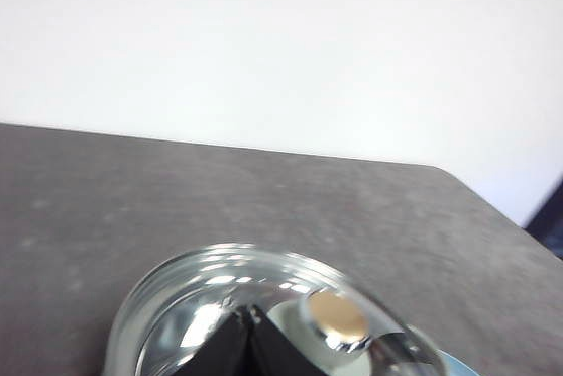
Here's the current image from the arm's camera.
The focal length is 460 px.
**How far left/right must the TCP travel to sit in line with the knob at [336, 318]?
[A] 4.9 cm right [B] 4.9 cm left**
[A]

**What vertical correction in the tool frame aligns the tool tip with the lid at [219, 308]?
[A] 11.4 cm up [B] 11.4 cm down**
[B]

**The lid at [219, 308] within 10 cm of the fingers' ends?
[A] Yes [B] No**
[B]

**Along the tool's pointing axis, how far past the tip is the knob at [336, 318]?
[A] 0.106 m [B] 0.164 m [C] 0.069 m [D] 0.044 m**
[A]

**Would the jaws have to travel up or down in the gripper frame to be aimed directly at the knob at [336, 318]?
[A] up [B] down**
[B]

